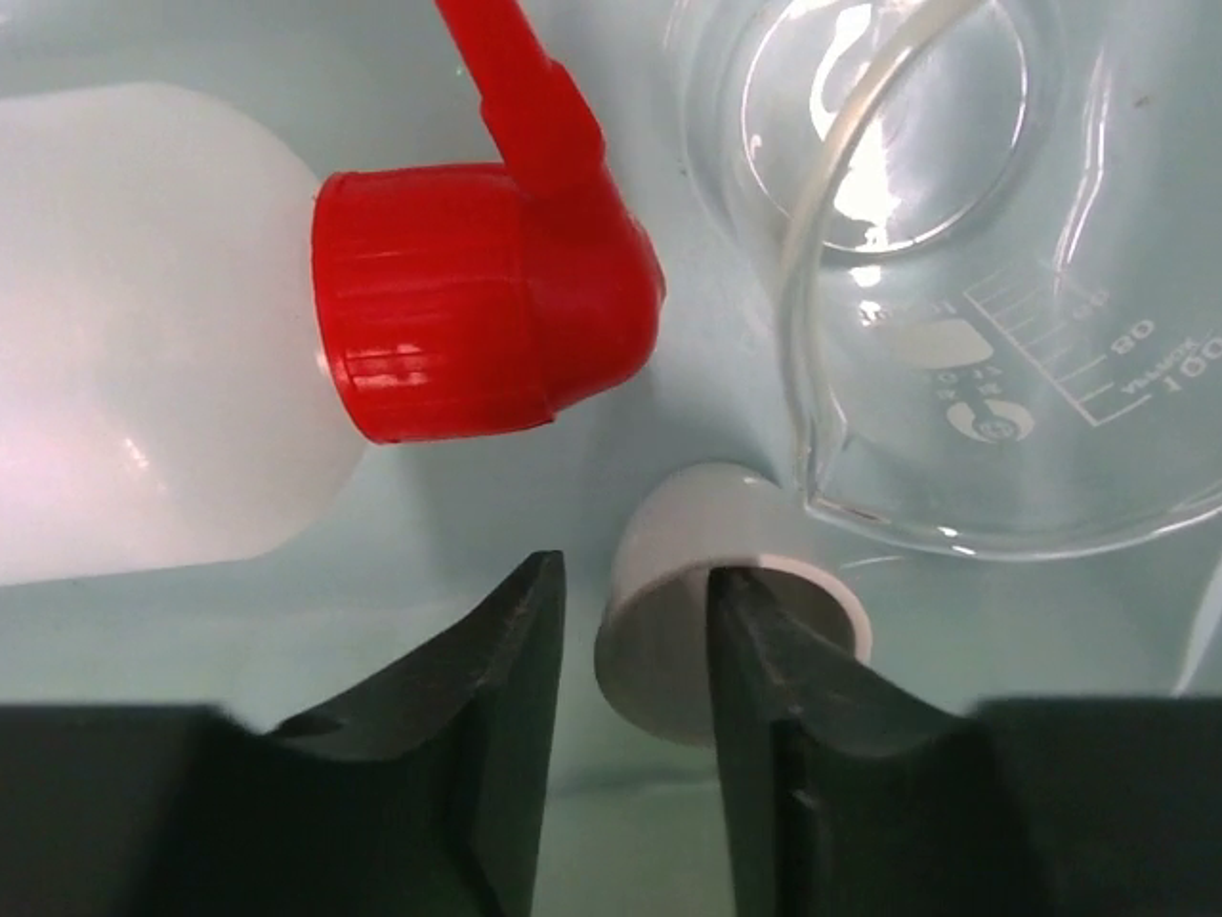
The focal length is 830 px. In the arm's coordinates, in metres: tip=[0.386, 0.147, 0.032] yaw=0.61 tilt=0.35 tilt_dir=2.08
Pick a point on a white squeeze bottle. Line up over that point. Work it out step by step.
White squeeze bottle: pixel (237, 281)
Spot straight below the gripper: (630, 568)
Offset right in the image: about -0.043 m
Offset up in the image: about 0.063 m
Image right, in the arm's axes = (cos(yaw), sin(yaw)) = (cos(0.61), sin(0.61)) = (0.820, 0.573)
Image up, in the arm's axes = (-sin(yaw), cos(yaw)) = (-0.573, 0.820)
Move = offset right * image right + offset up * image up = -0.043 * (0.820, 0.573) + 0.063 * (-0.573, 0.820) = (-0.071, 0.027) m
Goal = tip + move = (0.386, 0.147) + (-0.071, 0.027) = (0.315, 0.174) m
Distance to move = sqrt((-0.071)^2 + 0.027^2) = 0.076 m
Lined up before moving (within 0.02 m)? 0.076 >= 0.02, so no
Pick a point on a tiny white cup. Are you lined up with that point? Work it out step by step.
Tiny white cup: pixel (720, 520)
Spot straight below the gripper: (630, 568)
Offset right in the image: about 0.016 m
Offset up in the image: about 0.014 m
Image right, in the arm's axes = (cos(yaw), sin(yaw)) = (cos(0.61), sin(0.61)) = (0.820, 0.573)
Image up, in the arm's axes = (-sin(yaw), cos(yaw)) = (-0.573, 0.820)
Move = offset right * image right + offset up * image up = 0.016 * (0.820, 0.573) + 0.014 * (-0.573, 0.820) = (0.005, 0.021) m
Goal = tip + move = (0.386, 0.147) + (0.005, 0.021) = (0.391, 0.168) m
Distance to move = sqrt(0.005^2 + 0.021^2) = 0.022 m
Lined up (within 0.02 m)? 0.022 >= 0.02, so no
